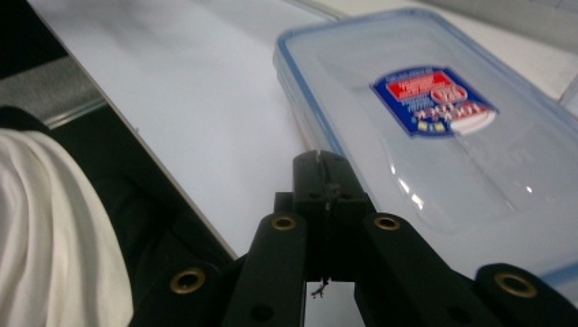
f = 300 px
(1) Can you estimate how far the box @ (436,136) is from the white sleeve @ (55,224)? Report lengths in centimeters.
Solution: Looks like 26.9 cm.
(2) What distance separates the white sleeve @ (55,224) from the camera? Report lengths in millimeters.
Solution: I'd say 212 mm.
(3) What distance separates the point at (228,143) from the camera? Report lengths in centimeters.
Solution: That's 23.2 cm.
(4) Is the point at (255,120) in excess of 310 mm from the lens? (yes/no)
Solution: no
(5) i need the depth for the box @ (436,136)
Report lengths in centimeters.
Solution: The box @ (436,136) sits about 18.3 cm away.
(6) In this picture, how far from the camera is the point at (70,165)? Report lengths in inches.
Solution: The camera is 9.9 in from the point at (70,165).
